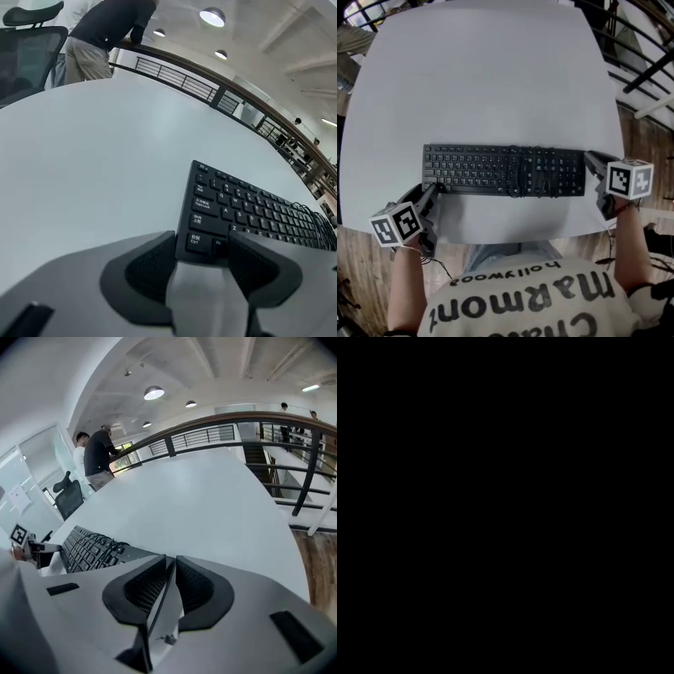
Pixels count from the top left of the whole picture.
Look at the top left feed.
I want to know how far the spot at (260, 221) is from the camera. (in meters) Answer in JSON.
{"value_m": 0.100}
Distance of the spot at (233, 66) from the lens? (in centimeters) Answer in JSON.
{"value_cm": 325.1}
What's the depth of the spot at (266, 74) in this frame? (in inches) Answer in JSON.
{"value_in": 111.3}
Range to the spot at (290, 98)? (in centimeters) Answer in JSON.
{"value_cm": 271.9}
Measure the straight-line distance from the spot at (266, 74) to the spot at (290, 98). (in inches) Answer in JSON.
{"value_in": 46.3}
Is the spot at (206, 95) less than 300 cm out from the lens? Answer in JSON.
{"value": false}
